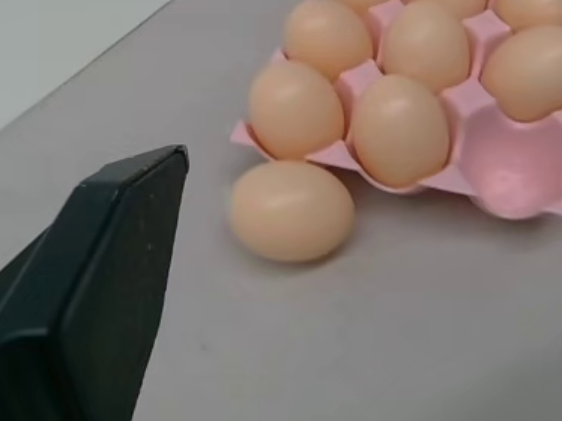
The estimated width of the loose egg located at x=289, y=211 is 4.6 cm.
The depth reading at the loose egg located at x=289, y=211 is 21.1 cm.
